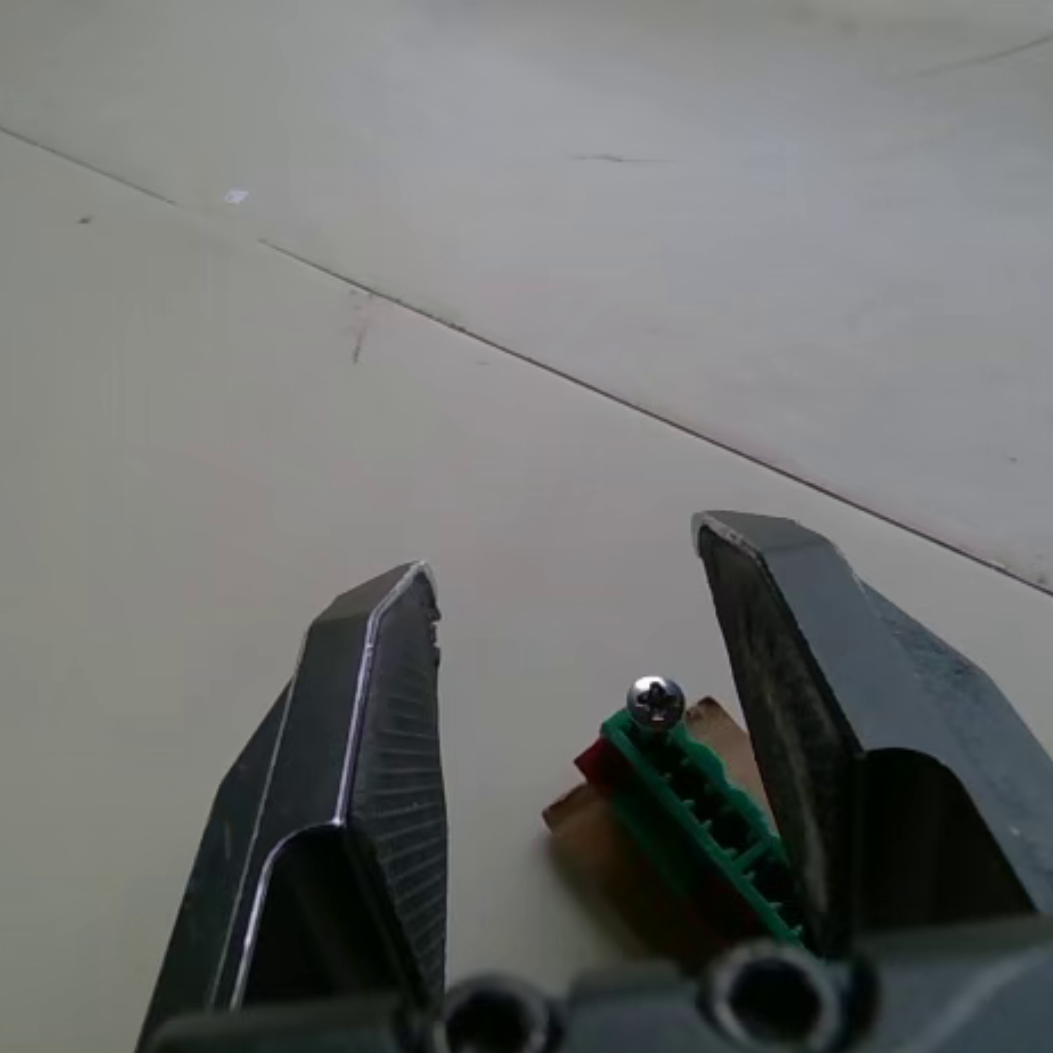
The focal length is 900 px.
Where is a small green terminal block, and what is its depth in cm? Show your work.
Position in the image: (675, 803)
Edges: (659, 869), (748, 798)
Apparent span = sqrt((748 - 659)^2 + (869 - 798)^2) = 114 px
Actual span ≈ 1.3 cm
Depth = focal length * actual span / apparent span = 900 * 1.3 / 114 = 10.3 cm
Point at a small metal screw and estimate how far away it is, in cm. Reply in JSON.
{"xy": [655, 700], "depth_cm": 9.9}
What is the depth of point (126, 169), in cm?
20.3
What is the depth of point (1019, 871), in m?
0.053
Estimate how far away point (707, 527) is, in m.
0.096
